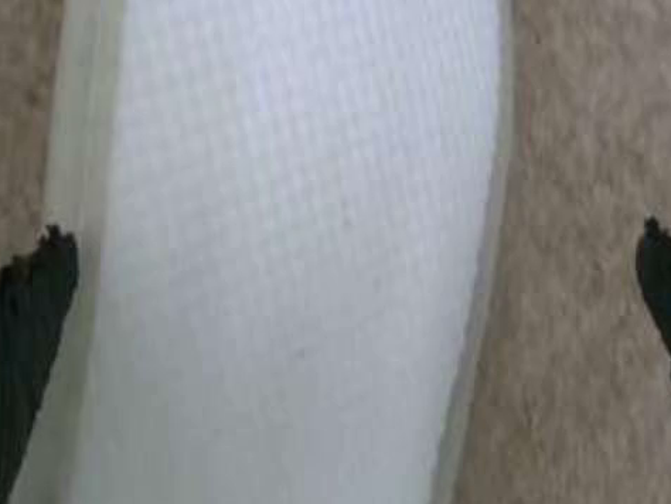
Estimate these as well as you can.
Query: Would you say the white woven slipper at 292,215 sits under 3 inches away from the camera?
Result: No
Query: Give me the range from the camera to pixel 626,180. Tell me briefly.
Result: 7.9 inches from the camera.
Query: How far does pixel 439,20 lie from the point of view of this shot? Answer in a sentence.
Result: It's about 6.5 inches away.
Query: Which of these is closer to the viewer: pixel 9,2 or pixel 644,54? Tell me briefly.
Result: Should be pixel 9,2.
Query: I need to know which is nearer the camera, pixel 21,47 or pixel 568,211. Answer in a sentence.
Result: Pixel 21,47 sits closer.
